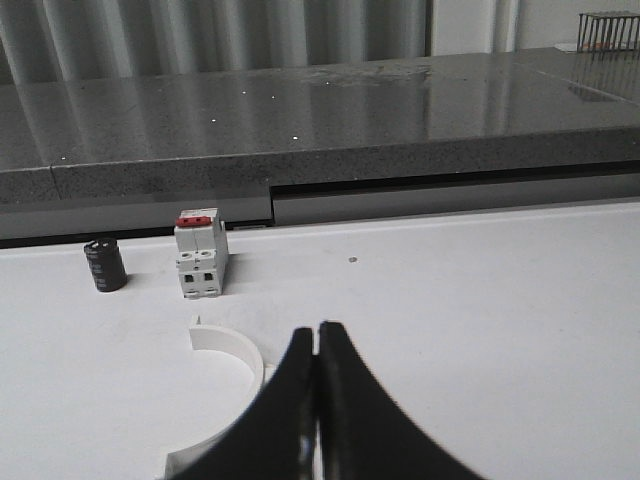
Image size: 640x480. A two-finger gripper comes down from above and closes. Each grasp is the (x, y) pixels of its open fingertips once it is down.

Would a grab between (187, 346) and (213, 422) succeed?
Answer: No

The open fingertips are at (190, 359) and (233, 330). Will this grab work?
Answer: Yes

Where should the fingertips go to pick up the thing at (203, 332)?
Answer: [[222, 365], [253, 338]]

